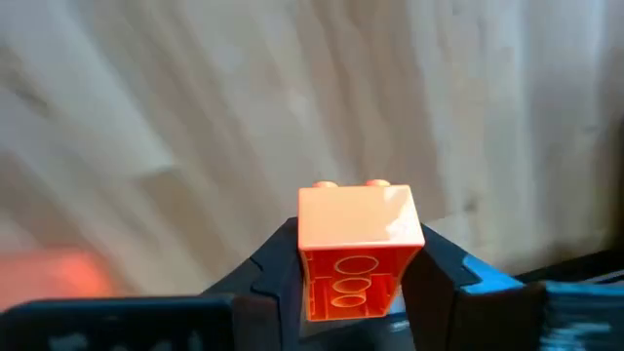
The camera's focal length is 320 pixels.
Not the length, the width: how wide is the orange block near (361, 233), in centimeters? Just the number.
3.0
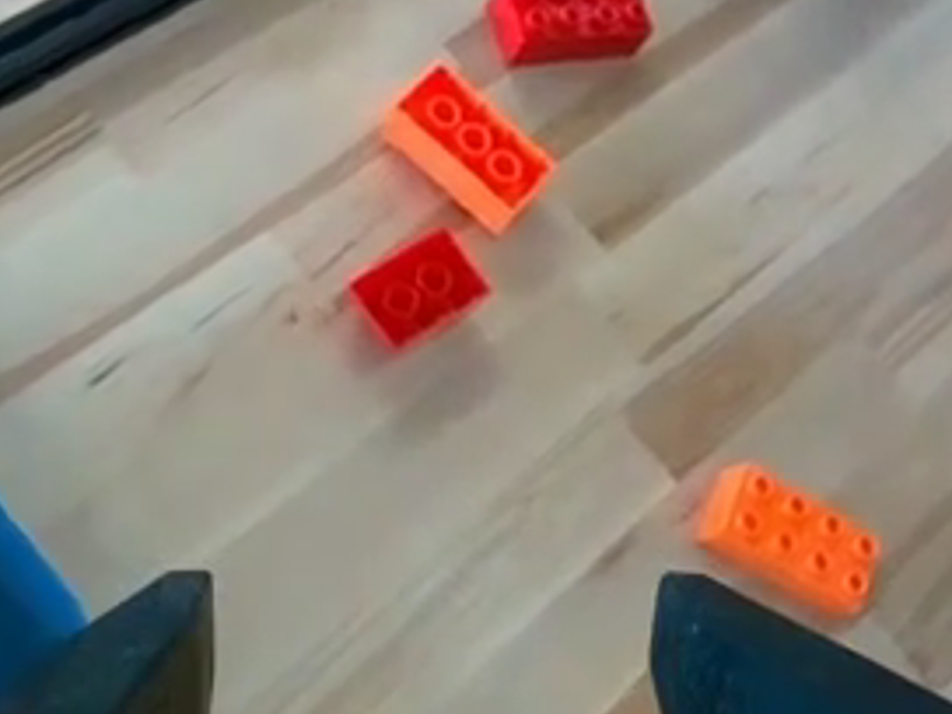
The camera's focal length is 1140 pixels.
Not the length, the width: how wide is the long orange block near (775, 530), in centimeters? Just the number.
3.6
